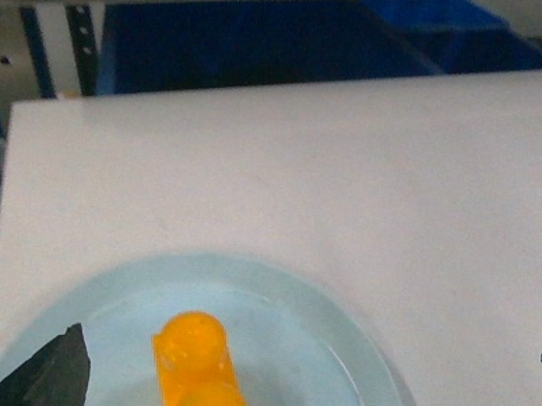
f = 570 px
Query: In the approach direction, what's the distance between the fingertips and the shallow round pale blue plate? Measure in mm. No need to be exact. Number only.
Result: 120
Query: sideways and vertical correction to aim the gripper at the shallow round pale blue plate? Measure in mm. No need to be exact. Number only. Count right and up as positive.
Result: 17, -127
